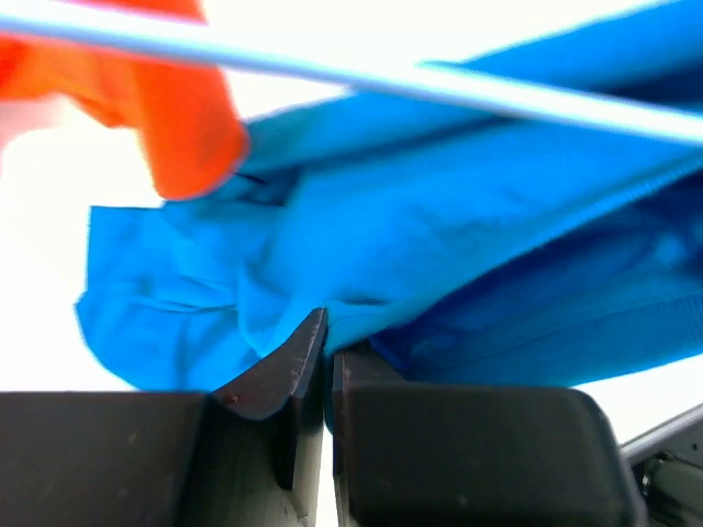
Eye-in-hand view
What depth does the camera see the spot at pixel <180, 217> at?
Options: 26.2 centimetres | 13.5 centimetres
26.2 centimetres
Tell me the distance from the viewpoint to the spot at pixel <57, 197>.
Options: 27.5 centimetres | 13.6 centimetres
27.5 centimetres
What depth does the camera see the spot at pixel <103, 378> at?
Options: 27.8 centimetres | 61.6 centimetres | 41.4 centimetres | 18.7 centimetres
27.8 centimetres
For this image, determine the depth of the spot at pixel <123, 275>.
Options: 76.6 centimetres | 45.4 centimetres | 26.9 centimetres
26.9 centimetres
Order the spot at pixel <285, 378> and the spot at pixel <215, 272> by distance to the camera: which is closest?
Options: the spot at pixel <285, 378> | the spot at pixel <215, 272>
the spot at pixel <285, 378>
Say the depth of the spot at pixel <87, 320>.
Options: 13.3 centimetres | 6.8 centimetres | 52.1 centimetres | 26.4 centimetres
26.4 centimetres
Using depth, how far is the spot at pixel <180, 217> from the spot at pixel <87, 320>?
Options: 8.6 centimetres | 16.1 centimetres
8.6 centimetres
